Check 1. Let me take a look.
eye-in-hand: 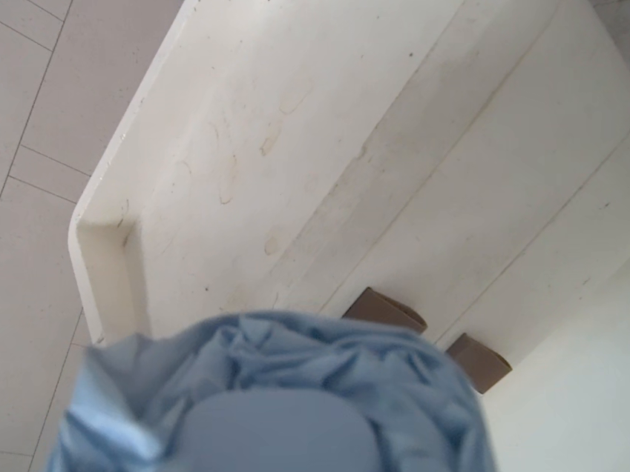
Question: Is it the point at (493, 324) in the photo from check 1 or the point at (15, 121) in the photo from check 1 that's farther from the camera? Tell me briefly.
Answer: The point at (15, 121) in the photo from check 1, by depth.

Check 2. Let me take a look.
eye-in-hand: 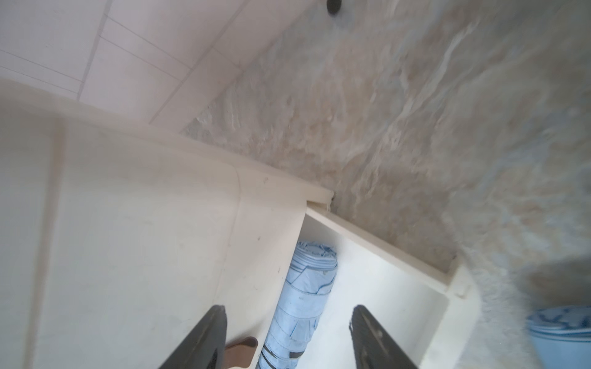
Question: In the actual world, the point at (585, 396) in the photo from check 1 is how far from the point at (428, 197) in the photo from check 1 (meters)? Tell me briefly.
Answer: It's about 0.229 m.

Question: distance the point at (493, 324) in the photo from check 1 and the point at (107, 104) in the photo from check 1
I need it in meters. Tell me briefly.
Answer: Best guess: 0.533 m.

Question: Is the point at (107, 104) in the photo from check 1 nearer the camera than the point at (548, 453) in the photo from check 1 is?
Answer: No

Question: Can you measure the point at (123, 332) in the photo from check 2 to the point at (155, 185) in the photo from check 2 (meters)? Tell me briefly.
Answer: Close to 0.067 m.

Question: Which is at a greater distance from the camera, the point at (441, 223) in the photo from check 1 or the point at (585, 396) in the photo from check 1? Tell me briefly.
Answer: The point at (585, 396) in the photo from check 1 is farther.

